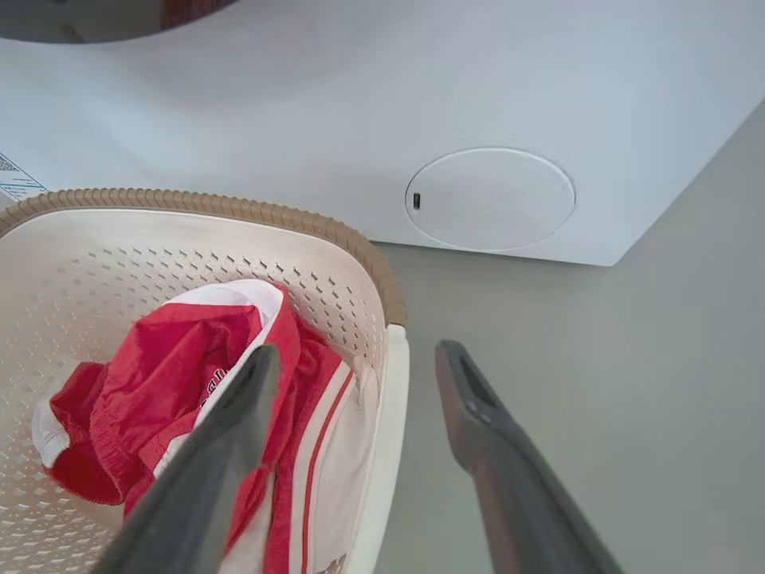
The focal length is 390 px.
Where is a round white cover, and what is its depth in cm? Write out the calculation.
Position in the image: (489, 200)
Edge pixels: (405, 200), (575, 200)
Apparent size = 575 − 405 = 170 px
True size ≈ 11.1 cm
Distance = focal length × true size / apparent size = 390 × 11.1 / 170 = 25.5 cm
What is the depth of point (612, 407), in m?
0.267
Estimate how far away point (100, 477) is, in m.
0.255
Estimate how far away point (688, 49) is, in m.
0.151
